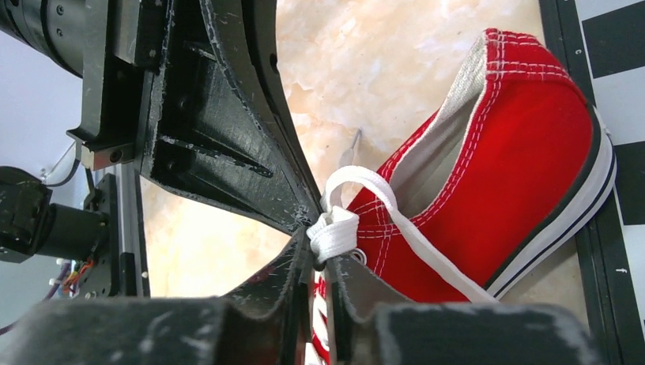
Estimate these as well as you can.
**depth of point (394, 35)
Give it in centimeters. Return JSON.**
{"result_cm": 27.3}

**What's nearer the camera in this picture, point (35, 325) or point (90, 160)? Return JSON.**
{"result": "point (35, 325)"}

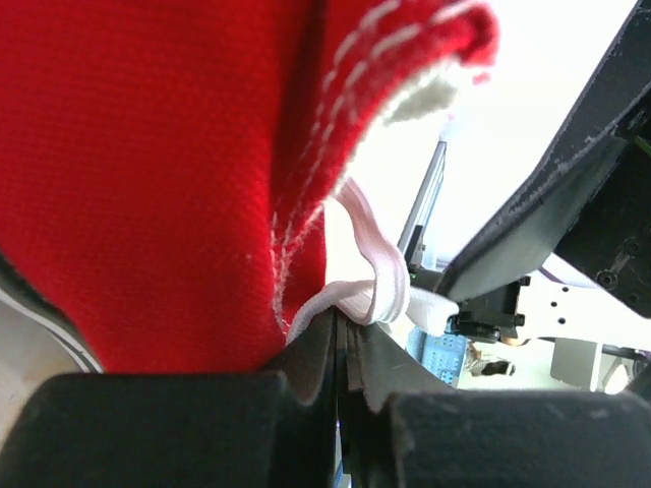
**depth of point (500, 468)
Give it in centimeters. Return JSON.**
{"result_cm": 3.0}

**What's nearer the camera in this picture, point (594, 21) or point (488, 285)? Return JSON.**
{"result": "point (488, 285)"}

